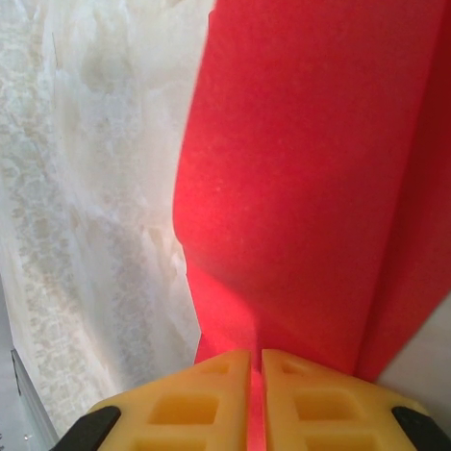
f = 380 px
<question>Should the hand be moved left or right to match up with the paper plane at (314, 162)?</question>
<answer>right</answer>
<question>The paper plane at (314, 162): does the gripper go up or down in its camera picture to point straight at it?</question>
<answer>up</answer>
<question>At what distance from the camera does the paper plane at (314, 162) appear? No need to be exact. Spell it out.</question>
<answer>seven centimetres</answer>
